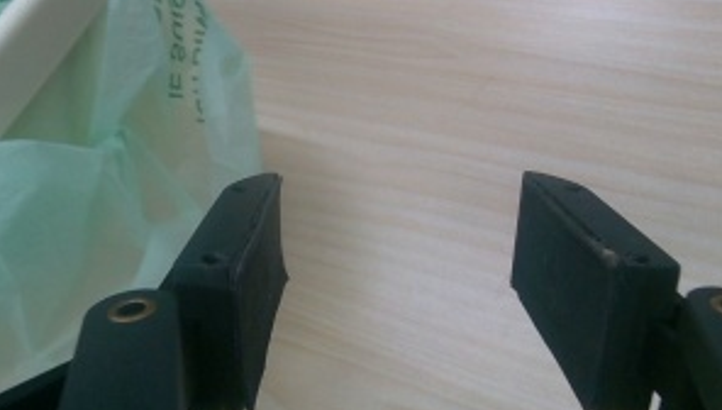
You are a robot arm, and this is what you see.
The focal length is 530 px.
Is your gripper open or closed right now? It is open.
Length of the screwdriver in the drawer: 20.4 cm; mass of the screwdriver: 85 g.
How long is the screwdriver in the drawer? The screwdriver in the drawer is 20.4 cm long.
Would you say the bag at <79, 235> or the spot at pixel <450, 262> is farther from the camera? The spot at pixel <450, 262> is deeper.
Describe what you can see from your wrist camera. Two dark gripper fingers reach into view from the bottom left and bottom right, above a pale surface with a wood-grain pattern. On the left is a thin, translucent green bag with some dark green printing, draped over a light-coloured rim. The surface between the fingers is empty.
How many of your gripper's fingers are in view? Two fingers.
